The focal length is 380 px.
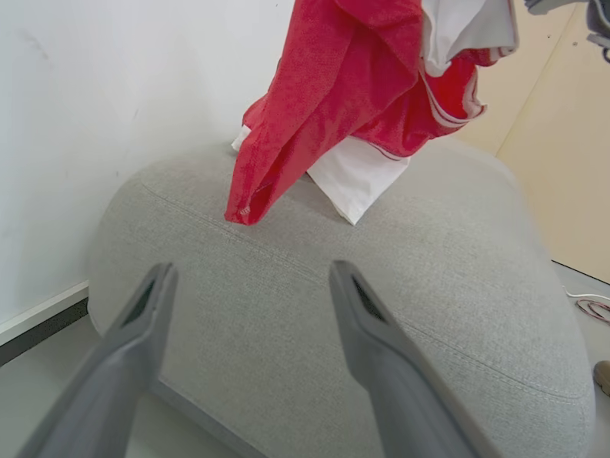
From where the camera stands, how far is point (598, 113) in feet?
4.721

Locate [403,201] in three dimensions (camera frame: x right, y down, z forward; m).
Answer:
(0.120, -0.034, 0.493)

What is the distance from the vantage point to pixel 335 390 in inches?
13.55

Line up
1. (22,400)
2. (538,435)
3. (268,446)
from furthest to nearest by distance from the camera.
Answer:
(22,400)
(268,446)
(538,435)

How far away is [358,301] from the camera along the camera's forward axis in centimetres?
9.1

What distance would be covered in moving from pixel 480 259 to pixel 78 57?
0.516 meters

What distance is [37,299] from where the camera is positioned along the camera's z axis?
50.0 cm

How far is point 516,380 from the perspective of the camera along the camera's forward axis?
332 mm

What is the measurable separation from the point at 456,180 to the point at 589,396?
388 mm

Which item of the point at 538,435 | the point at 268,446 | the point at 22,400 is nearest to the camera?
the point at 538,435

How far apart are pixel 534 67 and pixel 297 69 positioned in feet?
4.878

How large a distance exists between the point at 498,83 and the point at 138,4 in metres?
1.420

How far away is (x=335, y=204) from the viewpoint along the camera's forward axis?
0.423 m

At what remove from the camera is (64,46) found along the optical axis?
394 millimetres

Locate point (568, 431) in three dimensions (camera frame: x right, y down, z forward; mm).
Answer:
(218, 168, 331)

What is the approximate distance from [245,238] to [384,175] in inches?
6.71

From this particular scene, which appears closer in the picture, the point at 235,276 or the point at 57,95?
the point at 235,276

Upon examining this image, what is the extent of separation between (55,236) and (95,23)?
0.944 ft

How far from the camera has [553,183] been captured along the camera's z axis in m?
1.559

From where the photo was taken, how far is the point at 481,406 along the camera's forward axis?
325 millimetres

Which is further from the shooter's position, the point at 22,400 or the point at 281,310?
the point at 22,400

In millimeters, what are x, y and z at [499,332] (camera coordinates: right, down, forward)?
(169, 92, 353)

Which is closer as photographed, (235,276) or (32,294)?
(235,276)
